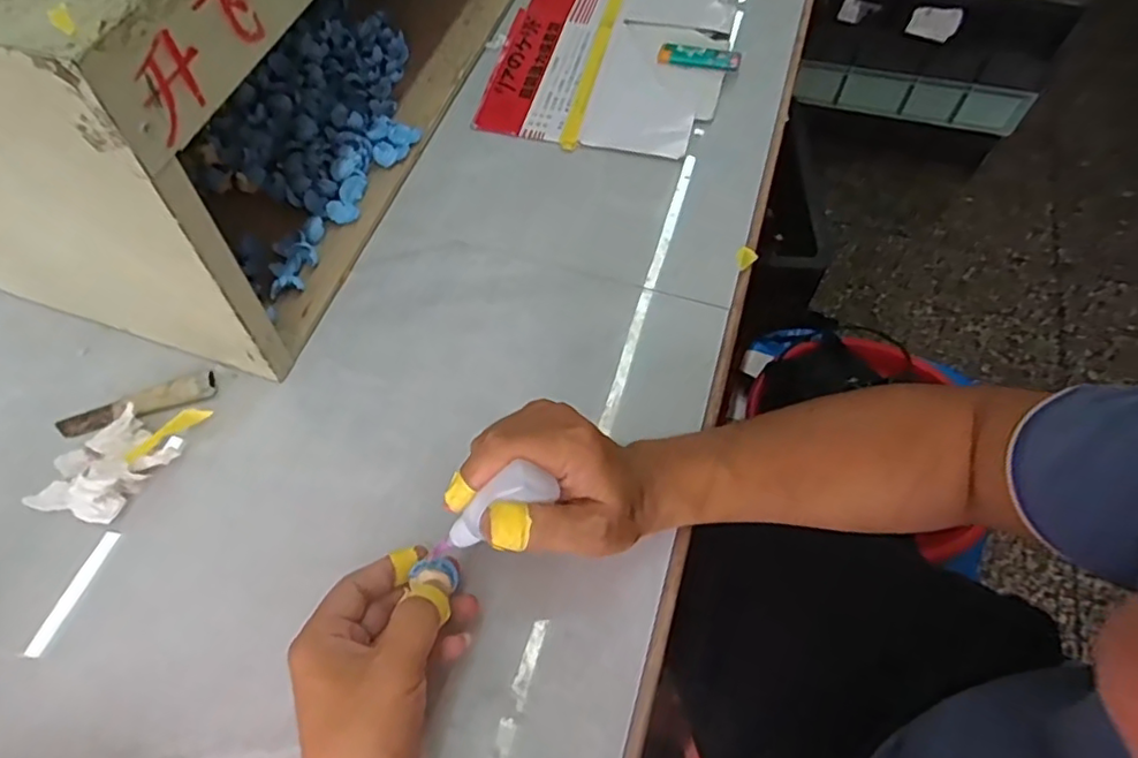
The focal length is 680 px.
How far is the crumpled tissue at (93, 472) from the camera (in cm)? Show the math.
Edge pixels: (28, 507), (132, 405)
Real size across the line of sight ≈ 10.1 cm
Size in pixels = √((132 - 28)² + (507 - 405)²) = 146 px
Distance from the camera = focal length · real size / size in pixels = 680 · 10.1 / 146 = 47.0 cm
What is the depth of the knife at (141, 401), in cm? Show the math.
Edge pixels: (59, 433), (216, 380)
Real size across the line of sight ≈ 12.5 cm
Size in pixels = √((216 - 59)² + (433 - 380)²) = 166 px
Distance from the camera = focal length · real size / size in pixels = 680 · 12.5 / 166 = 51.2 cm
